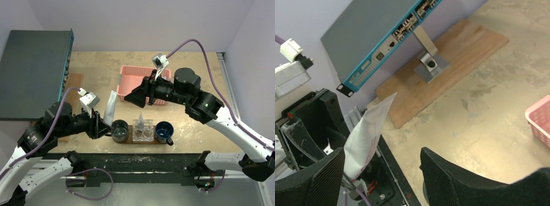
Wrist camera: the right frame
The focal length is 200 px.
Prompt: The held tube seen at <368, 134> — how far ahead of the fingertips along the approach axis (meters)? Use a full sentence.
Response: The remaining forward travel before the fingers are even with the held tube seen at <368, 134> is 0.050 m.

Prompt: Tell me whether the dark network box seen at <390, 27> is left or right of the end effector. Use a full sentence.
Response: In this image, the dark network box seen at <390, 27> sits on the gripper's right.

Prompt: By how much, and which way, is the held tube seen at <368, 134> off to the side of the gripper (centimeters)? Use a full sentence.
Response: Taken left-right from the claw, the held tube seen at <368, 134> is located 1.5 cm to the left.

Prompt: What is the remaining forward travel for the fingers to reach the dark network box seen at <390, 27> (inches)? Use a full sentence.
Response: The approach-axis offset between the TCP and the dark network box seen at <390, 27> is 12.8 in.

